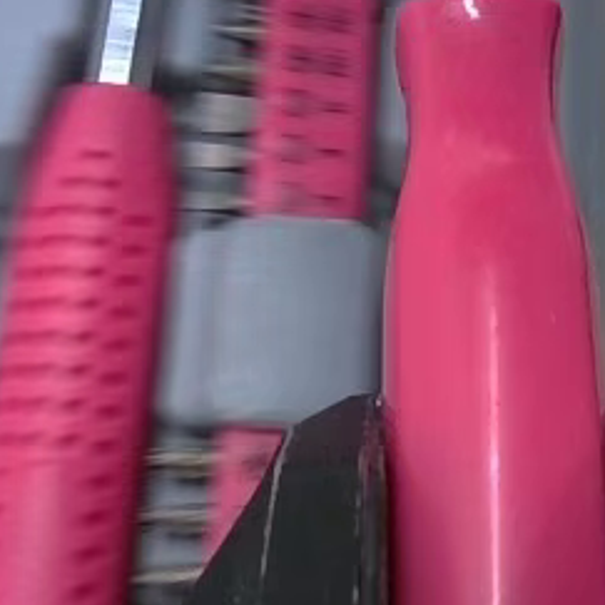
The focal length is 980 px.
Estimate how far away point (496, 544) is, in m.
0.08
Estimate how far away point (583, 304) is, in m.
0.09
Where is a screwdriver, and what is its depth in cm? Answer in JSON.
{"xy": [491, 558], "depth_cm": 7.8}
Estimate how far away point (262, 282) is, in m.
0.13
